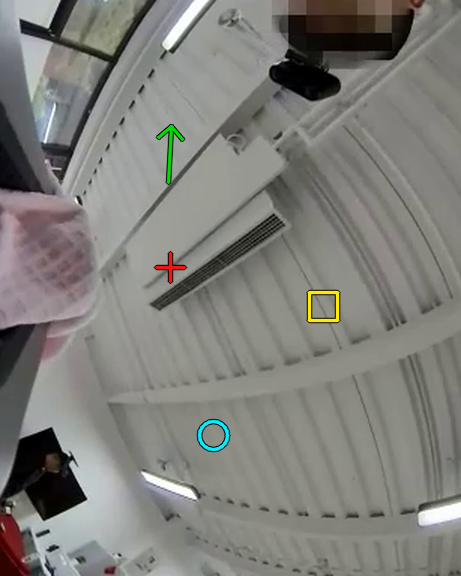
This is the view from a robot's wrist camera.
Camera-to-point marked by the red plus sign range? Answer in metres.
Its depth is about 1.8 meters.
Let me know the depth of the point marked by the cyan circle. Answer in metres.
It's 2.4 meters away.
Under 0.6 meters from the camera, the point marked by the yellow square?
nope
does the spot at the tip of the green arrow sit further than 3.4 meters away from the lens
nope
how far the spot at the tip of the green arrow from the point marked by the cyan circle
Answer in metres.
I get 3.3 meters.
